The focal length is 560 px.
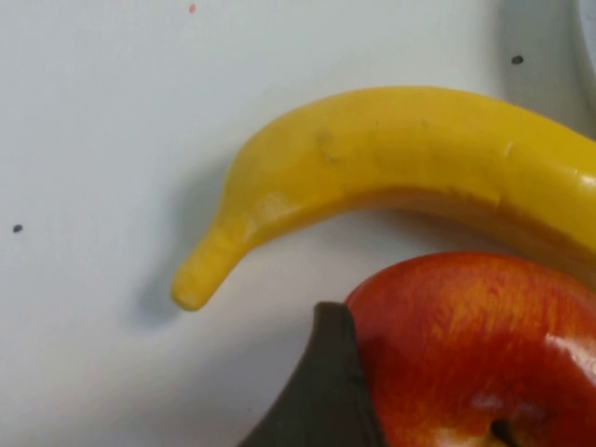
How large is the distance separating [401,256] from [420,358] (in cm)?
8.5

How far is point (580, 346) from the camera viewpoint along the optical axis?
3.94 inches

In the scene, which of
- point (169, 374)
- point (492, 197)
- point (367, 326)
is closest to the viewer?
point (367, 326)

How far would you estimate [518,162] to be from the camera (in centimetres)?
15.2

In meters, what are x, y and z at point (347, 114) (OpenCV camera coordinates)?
(0.015, -0.034, 0.159)

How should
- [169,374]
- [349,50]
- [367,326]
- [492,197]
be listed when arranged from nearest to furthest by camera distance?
[367,326] < [492,197] < [169,374] < [349,50]

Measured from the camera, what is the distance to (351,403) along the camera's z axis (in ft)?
0.245

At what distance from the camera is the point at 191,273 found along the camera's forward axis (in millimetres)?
165

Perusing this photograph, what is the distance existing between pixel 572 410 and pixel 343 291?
90mm

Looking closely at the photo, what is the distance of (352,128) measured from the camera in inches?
6.15

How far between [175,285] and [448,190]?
3.25 inches

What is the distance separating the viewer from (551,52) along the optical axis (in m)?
0.198

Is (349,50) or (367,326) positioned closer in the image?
(367,326)

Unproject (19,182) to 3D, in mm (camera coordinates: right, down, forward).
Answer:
(-92, -18, 191)

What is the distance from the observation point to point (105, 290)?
0.183 m

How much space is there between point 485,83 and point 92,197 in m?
0.139

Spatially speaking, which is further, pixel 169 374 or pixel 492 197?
pixel 169 374

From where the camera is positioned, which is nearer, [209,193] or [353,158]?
[353,158]

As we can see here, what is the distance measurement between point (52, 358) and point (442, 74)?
160 millimetres

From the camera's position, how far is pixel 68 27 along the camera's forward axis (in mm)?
203

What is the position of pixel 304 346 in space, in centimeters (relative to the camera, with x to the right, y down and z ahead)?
(0.3, 3.5, 17.9)

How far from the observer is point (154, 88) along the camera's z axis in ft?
0.649

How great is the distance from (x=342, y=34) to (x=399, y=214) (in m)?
0.068
